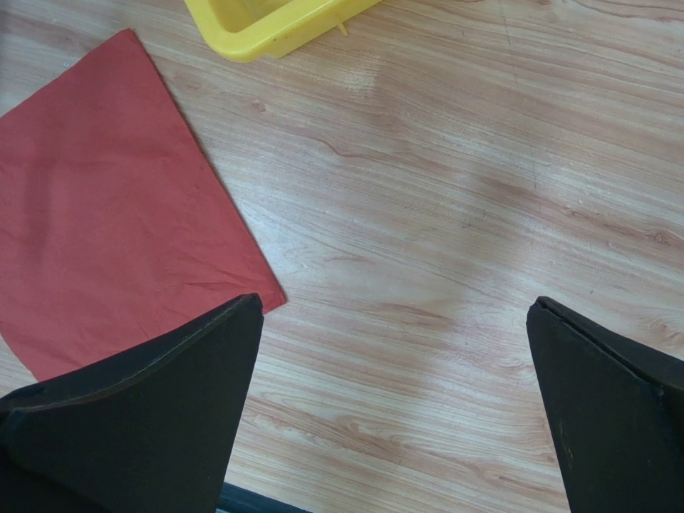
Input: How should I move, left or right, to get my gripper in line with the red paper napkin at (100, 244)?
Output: left
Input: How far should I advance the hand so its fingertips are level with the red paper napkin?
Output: 12.1 cm
